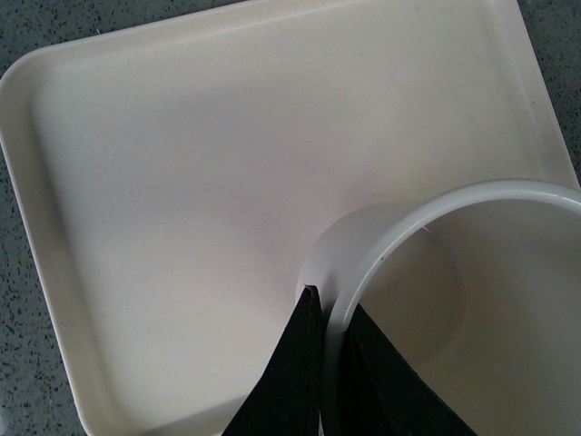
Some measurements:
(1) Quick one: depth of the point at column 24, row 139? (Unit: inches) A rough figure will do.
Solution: 7 inches
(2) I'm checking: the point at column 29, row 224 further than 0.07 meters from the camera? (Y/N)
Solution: Y
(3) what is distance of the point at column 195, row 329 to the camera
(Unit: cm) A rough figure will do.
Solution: 19 centimeters
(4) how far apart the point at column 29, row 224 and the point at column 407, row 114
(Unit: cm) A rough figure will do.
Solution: 21 centimeters
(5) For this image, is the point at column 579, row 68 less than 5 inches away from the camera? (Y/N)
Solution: N
